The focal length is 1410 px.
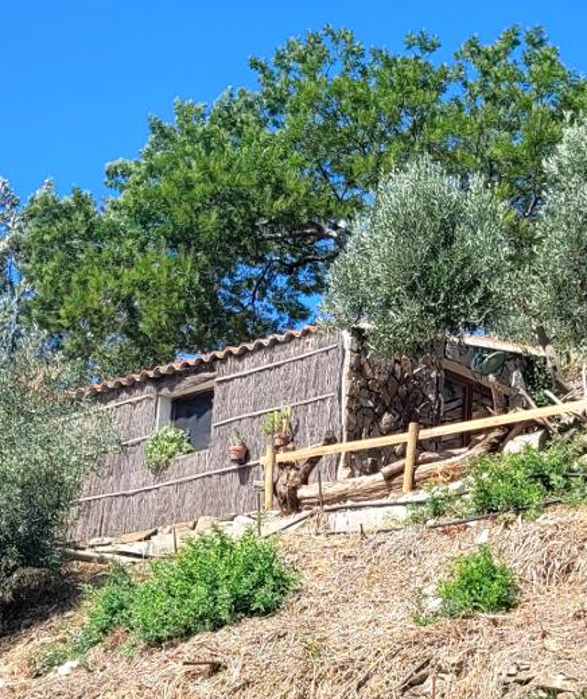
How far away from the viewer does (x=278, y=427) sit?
2162cm

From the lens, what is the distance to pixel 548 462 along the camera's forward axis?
16233mm

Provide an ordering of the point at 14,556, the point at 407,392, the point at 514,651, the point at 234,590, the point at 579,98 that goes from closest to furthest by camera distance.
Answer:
the point at 514,651 → the point at 234,590 → the point at 14,556 → the point at 407,392 → the point at 579,98

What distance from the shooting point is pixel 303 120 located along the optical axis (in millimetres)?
29692

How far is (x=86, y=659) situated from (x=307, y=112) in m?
16.3

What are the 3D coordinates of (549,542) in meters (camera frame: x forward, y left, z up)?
(14.39, -2.62, -1.96)

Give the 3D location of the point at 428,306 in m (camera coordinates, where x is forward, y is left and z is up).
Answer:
(20.62, -1.98, 0.63)

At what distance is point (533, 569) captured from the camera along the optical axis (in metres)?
14.1

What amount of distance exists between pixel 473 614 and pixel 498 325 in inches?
327

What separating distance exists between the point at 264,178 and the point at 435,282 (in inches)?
357

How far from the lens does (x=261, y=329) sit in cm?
3016

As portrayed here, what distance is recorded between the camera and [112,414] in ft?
78.3

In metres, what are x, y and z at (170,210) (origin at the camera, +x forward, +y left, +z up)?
(29.40, 2.55, 2.88)

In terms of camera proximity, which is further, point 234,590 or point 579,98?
point 579,98

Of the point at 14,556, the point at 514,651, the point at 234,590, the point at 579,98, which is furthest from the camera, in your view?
the point at 579,98

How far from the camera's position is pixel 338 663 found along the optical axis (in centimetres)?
1331

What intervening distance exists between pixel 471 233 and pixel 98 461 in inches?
253

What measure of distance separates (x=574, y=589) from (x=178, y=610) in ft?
14.7

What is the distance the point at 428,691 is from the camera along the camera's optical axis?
12.5 m

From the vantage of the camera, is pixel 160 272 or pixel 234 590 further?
pixel 160 272

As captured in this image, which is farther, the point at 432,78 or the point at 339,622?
the point at 432,78

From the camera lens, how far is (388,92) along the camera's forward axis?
29443 mm

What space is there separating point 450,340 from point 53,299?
1259 cm
